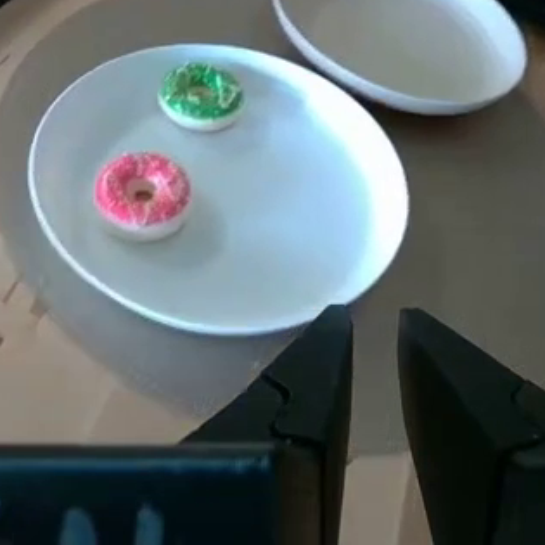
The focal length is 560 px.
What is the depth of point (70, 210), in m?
0.280
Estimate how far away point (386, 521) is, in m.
0.245
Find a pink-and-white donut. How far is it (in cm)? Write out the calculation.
Pixel: (144, 189)
Edge pixels: (94, 197), (189, 197)
Size in the image = 189 − 94 = 95 px
Physical size ≈ 4.6 cm
Depth = focal length × physical size ÷ size in the image = 560 × 4.6 ÷ 95 = 27.1 cm
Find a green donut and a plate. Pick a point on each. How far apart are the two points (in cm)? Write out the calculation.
Green donut: pixel (201, 89), depth ≈ 33.9 cm
Plate: pixel (286, 243), depth ≈ 31.3 cm
Difference across the image ≈ 10.8 cm
Depth difference = 33.9 − 31.3 = 2.6 cm
Total distance = √(difference across the image² + depth difference²) = √(10.8² + 2.6²) = 11.1 cm
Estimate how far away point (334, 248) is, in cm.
31.6
